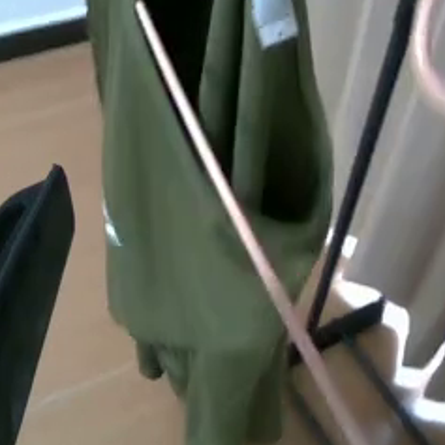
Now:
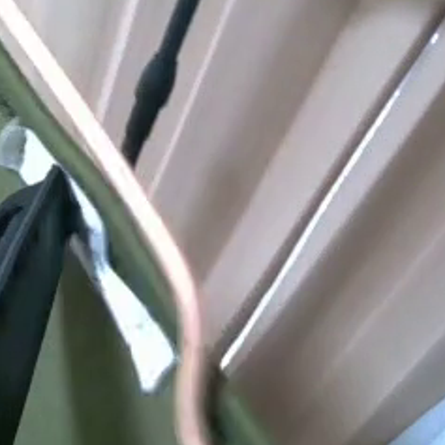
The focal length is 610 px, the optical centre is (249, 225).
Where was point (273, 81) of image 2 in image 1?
out of view
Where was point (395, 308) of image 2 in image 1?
out of view
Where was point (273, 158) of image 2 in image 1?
out of view
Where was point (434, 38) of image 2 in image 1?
out of view
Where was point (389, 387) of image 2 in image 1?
out of view
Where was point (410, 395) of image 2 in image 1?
out of view
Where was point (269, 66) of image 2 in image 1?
out of view
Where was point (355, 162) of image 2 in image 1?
out of view
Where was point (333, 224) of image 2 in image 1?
out of view
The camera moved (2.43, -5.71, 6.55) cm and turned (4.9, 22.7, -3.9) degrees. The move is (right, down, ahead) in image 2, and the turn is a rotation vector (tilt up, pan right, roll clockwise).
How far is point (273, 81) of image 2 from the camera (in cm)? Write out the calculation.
Same point in image 1: out of view, so can't triangulate
Depth ≈ 68.1 cm
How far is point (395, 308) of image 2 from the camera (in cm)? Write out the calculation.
Same point in image 1: out of view, so can't triangulate
Depth ≈ 66.3 cm
